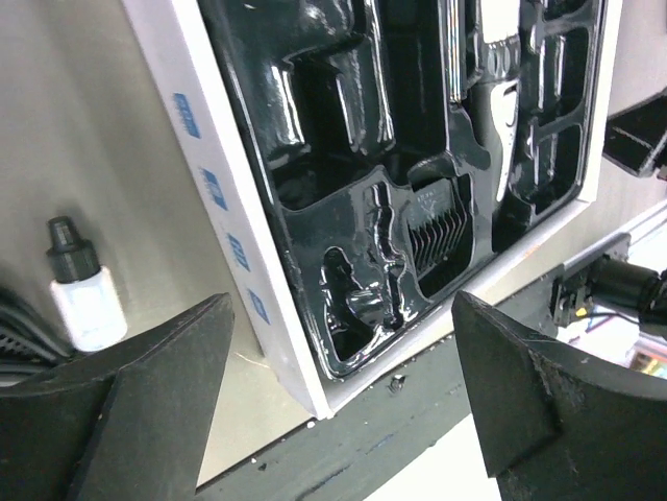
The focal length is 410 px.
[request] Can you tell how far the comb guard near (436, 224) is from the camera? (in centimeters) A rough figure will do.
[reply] Roughly 23 cm from the viewpoint.
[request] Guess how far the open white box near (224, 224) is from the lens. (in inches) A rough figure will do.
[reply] Maybe 7 in.
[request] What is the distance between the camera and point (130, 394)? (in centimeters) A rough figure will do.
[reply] Approximately 8 cm.
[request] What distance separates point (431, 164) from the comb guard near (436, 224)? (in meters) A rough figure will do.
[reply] It comes to 0.03 m.
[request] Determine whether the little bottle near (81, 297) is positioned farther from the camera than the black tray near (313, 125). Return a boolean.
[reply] false
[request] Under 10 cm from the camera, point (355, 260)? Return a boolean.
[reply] false
